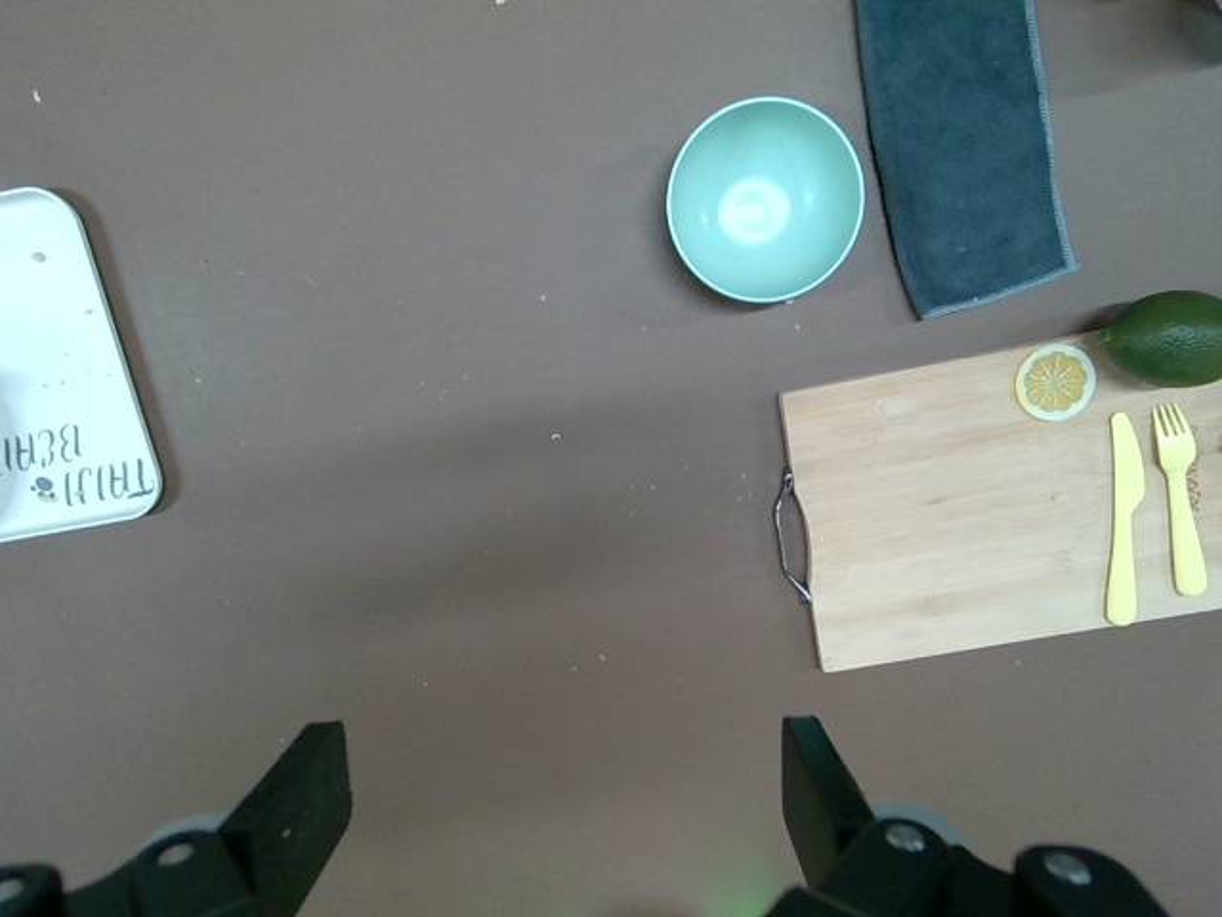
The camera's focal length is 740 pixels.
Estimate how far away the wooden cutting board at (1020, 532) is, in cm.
60.8
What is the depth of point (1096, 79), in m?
0.525
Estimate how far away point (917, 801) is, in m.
0.643
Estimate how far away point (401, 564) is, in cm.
62.1
